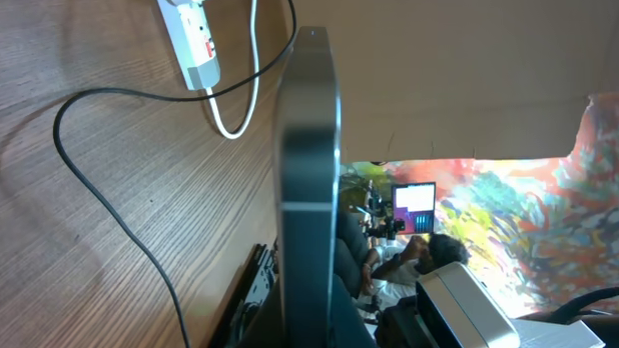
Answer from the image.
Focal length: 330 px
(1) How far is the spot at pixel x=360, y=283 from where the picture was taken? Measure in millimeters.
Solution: 1574 millimeters
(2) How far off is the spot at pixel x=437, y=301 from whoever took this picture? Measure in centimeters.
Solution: 14.7 centimeters
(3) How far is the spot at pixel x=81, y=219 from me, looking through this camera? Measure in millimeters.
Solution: 282 millimeters
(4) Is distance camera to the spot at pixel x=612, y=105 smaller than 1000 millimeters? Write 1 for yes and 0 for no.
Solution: 0
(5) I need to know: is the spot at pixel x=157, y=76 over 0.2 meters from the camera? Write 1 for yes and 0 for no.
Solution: 1
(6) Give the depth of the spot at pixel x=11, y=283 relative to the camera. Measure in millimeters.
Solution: 233 millimeters
